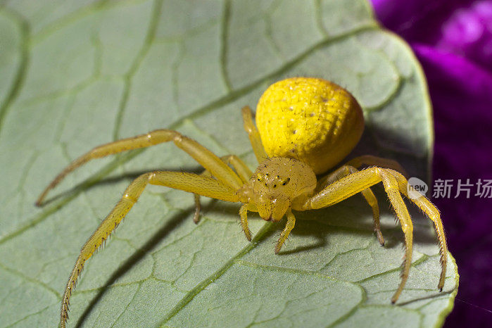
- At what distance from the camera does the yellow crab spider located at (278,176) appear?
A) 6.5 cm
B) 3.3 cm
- B)
